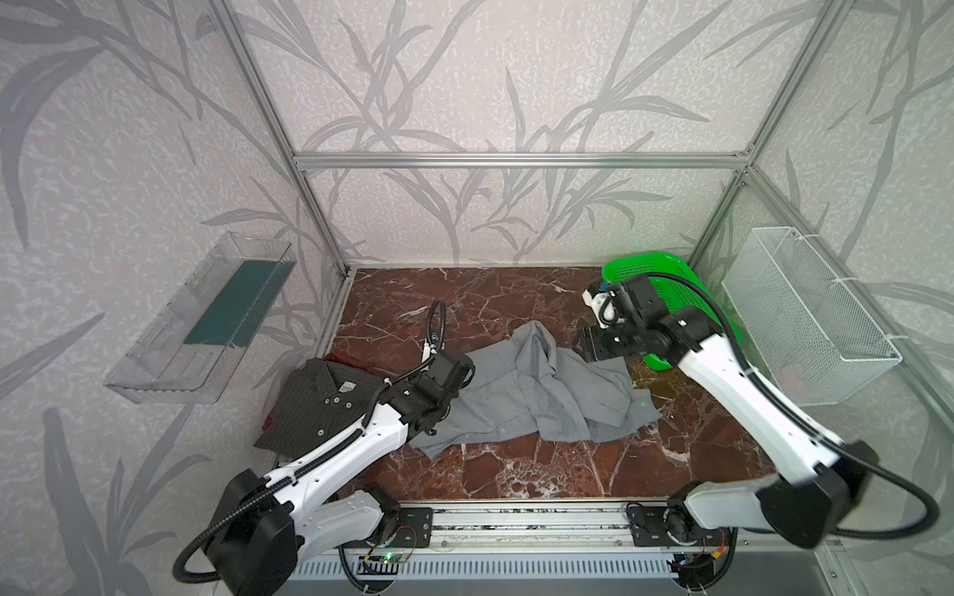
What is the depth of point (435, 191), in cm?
107.1
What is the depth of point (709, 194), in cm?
108.7
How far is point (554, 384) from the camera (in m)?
0.888
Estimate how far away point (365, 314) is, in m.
1.127
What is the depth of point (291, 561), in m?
0.435
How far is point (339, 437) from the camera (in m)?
0.495
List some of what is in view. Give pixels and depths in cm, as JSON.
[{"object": "dark striped folded shirt", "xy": [315, 390], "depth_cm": 88.7}]
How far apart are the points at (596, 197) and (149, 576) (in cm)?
124.6
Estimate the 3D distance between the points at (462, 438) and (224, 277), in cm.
61.5
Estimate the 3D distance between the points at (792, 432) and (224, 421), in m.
0.981
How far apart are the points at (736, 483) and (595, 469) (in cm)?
32.6
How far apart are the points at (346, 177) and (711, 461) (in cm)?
118.6
